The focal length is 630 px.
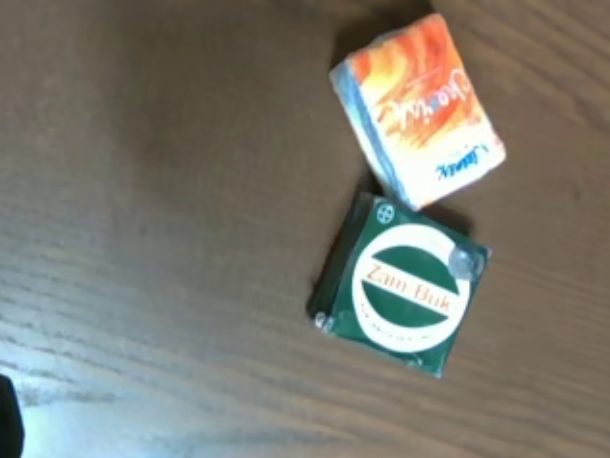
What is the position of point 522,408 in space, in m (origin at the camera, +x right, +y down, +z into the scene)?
(0.111, 0.091, 0.321)

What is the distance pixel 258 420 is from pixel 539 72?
0.218 metres

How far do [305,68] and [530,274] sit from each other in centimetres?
15.4

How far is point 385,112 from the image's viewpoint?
258 mm

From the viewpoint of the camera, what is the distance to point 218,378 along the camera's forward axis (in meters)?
0.277

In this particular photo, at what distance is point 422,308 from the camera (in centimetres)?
27.4

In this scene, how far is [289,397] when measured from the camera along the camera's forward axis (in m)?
0.286

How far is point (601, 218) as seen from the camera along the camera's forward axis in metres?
0.327

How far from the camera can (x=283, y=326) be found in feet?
0.930

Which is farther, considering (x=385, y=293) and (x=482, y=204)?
(x=482, y=204)

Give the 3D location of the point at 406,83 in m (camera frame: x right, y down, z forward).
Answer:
(0.043, -0.061, 0.258)

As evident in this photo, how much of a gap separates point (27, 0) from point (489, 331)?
0.257 metres

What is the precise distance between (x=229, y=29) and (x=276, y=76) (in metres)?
0.028

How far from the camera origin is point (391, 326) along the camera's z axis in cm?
27.1

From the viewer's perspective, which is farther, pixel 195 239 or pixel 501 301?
pixel 501 301

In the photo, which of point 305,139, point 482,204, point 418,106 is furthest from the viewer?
point 482,204

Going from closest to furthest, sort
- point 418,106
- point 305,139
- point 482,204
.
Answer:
point 418,106 < point 305,139 < point 482,204

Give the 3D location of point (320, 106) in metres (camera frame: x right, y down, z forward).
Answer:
(0.007, -0.056, 0.281)

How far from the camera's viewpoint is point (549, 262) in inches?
12.60

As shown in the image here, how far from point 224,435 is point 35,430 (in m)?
0.077

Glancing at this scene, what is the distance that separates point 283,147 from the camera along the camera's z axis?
27.8 cm

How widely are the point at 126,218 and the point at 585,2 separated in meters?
0.255

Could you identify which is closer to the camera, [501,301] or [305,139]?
[305,139]
